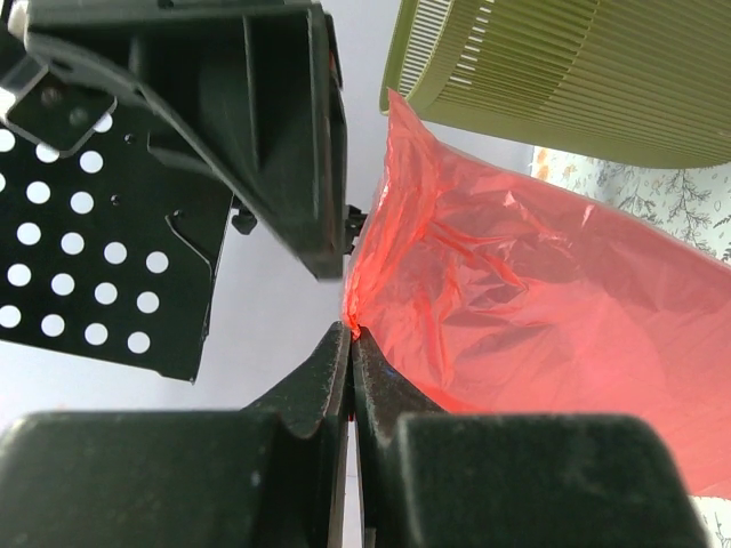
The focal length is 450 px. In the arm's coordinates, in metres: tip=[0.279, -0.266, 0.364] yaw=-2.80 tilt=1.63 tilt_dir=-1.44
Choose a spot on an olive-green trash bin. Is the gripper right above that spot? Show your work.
Olive-green trash bin: pixel (620, 80)
Going straight down, the gripper lands at: (401, 342)
Error right in the picture: about 0.076 m
Error up in the picture: about 0.250 m
Picture right, in the arm's axes = (cos(yaw), sin(yaw)) = (cos(-2.80), sin(-2.80)) = (-0.942, -0.335)
Picture up, in the arm's axes = (-sin(yaw), cos(yaw)) = (0.335, -0.942)
Move = error right * picture right + error up * picture up = 0.076 * (-0.942, -0.335) + 0.250 * (0.335, -0.942) = (0.012, -0.261) m
Goal = tip + move = (0.279, -0.266) + (0.012, -0.261) = (0.291, -0.527) m
Distance to move = sqrt(0.012^2 + (-0.261)^2) = 0.261 m
Lined up (within 0.02 m)? 0.261 >= 0.02, so no
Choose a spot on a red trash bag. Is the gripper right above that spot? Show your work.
Red trash bag: pixel (508, 291)
Going straight down, the gripper lands at: (401, 342)
Error right in the picture: about 0.011 m
Error up in the picture: about 0.030 m
Picture right, in the arm's axes = (cos(yaw), sin(yaw)) = (cos(-2.80), sin(-2.80)) = (-0.942, -0.335)
Picture up, in the arm's axes = (-sin(yaw), cos(yaw)) = (0.335, -0.942)
Move = error right * picture right + error up * picture up = 0.011 * (-0.942, -0.335) + 0.030 * (0.335, -0.942) = (0.000, -0.032) m
Goal = tip + move = (0.279, -0.266) + (0.000, -0.032) = (0.279, -0.298) m
Distance to move = sqrt(0.000^2 + (-0.032)^2) = 0.032 m
Lined up (within 0.02 m)? 0.032 >= 0.02, so no
